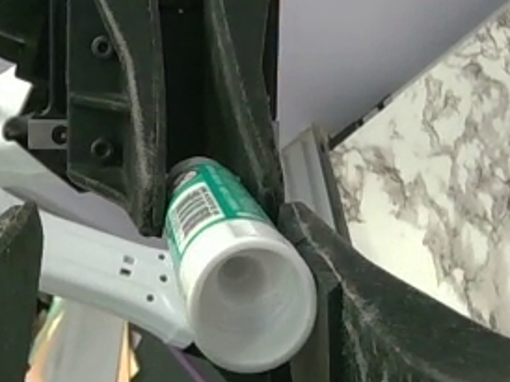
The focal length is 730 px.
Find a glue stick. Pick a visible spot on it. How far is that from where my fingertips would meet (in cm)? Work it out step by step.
Where the fingertips would meet: at (157, 216), depth: about 14.9 cm
Glue stick: at (244, 282), depth: about 11.1 cm
Forward = object depth - fingertip depth = 11.1 - 14.9 = -3.8 cm
Right of the fingertips: about 1.5 cm
Down from the fingertips: about 0.5 cm
Straight-line distance = sqrt(forward^2 + right^2 + down^2) = sqrt((-3.8)^2 + 1.5^2 + 0.5^2) = 4.1 cm
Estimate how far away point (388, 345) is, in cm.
7.6
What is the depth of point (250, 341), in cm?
11.1
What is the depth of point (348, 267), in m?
0.104
